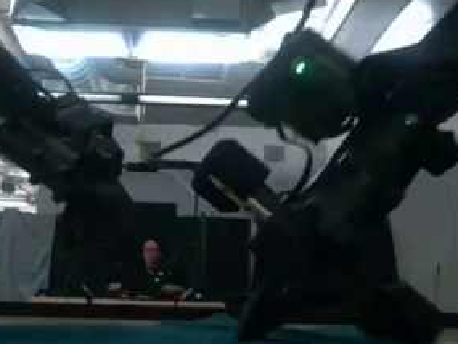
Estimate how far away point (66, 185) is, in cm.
63.3
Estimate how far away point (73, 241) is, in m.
0.68
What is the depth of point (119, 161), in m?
0.68
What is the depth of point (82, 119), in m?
0.56
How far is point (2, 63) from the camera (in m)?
0.61
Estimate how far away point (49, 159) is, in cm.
61.8
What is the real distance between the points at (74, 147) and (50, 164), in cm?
6.5
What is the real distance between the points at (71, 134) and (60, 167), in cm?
5.9
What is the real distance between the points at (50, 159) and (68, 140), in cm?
6.1
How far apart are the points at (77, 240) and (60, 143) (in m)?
0.13
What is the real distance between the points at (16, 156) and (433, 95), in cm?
46.5
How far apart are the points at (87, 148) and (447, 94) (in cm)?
37.5
